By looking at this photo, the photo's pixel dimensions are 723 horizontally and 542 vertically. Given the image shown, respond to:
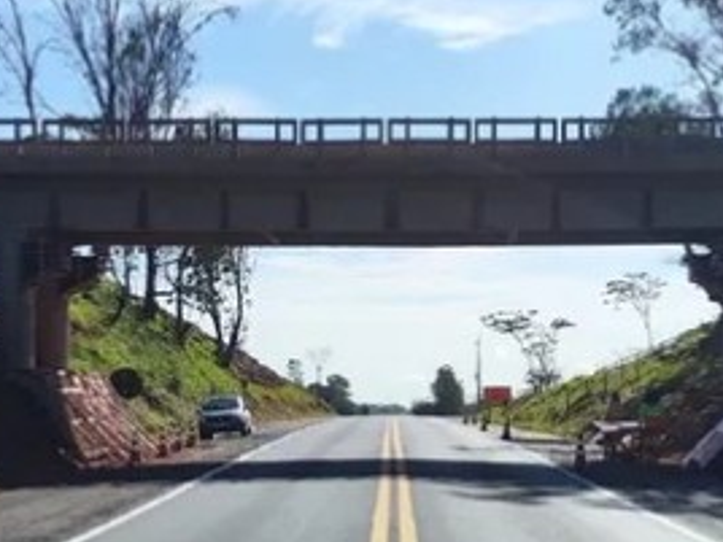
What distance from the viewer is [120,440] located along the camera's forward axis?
139 ft

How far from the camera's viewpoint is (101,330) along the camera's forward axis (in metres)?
68.6

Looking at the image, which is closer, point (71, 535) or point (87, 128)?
point (71, 535)

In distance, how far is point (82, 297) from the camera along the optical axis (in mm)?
73559

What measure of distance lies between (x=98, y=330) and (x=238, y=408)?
30.3 ft

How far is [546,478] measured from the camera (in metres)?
32.7

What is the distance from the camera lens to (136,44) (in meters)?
67.2

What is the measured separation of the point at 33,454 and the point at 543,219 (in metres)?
13.7

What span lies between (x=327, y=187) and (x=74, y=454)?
29.8 feet

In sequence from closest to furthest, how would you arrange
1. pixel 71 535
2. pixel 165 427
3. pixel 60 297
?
pixel 71 535, pixel 60 297, pixel 165 427

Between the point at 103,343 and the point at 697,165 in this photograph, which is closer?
the point at 697,165

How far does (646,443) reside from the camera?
44.5m

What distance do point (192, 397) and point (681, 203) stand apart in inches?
1399

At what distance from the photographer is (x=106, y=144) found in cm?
4096

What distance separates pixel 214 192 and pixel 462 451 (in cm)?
1140

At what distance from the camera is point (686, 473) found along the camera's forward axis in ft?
117

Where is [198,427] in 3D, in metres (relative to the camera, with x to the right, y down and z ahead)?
(-5.70, 5.47, 58.95)

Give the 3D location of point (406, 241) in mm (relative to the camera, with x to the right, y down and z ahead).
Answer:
(1098, -731, 41598)

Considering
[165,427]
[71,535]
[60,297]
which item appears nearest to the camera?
[71,535]

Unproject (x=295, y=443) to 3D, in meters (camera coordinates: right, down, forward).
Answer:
(-2.05, 5.36, 52.31)

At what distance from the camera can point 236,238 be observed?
41.9 meters

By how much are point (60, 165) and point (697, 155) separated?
15236 millimetres
